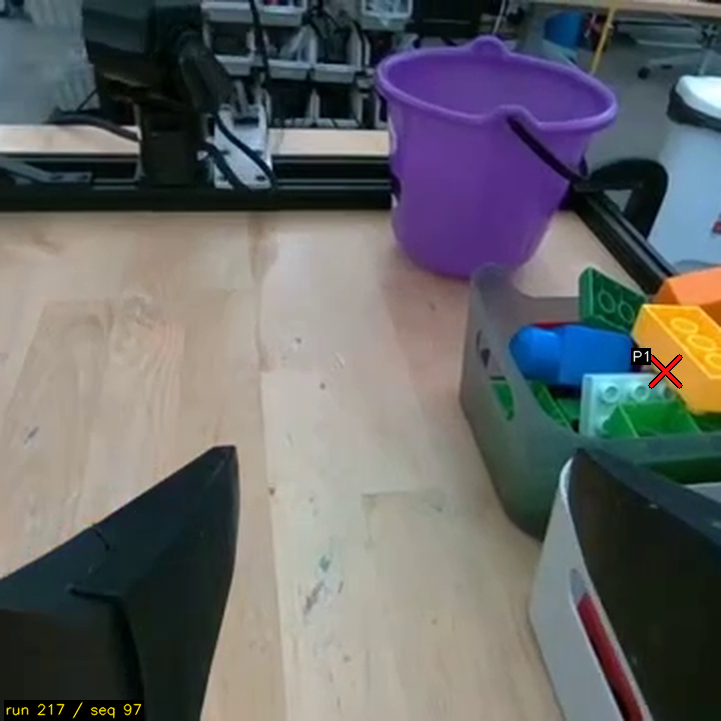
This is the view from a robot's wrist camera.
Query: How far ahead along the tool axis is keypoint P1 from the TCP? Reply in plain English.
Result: In the gripper's forward direction, the gap from the tips to keypoint P1 measures 188 mm.
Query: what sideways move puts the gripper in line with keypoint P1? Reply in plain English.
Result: Laterally, keypoint P1 lies away from the gripper tips by 138 mm to the right.
